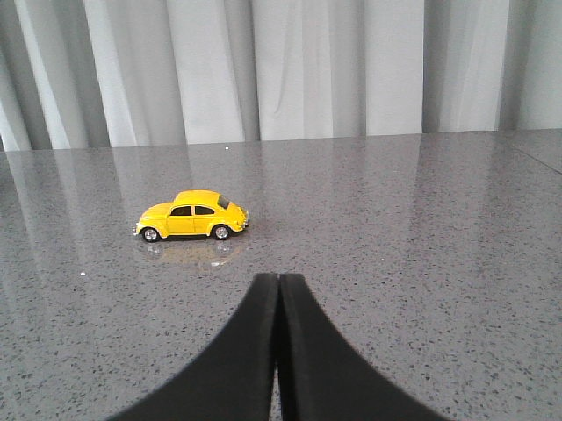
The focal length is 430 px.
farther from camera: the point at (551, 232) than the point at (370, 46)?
Nope.
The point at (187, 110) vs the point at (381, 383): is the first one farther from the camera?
Yep.
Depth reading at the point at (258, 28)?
~67.7 cm.
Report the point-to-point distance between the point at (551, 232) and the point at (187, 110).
~56.4 cm.
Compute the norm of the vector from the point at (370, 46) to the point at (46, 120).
~56.3 cm.
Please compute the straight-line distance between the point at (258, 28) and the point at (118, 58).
~23.7 cm.
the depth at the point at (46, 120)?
~75.8 cm.
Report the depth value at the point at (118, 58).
~71.7 cm.
